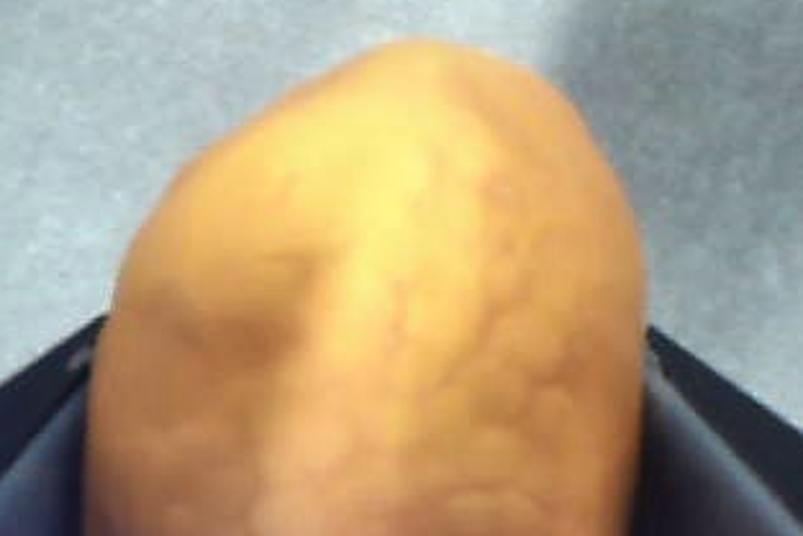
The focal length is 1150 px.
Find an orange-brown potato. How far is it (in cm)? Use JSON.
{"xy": [365, 388], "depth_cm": 8.6}
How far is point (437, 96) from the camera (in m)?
0.103
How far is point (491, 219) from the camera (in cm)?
9.5
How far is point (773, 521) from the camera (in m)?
0.089
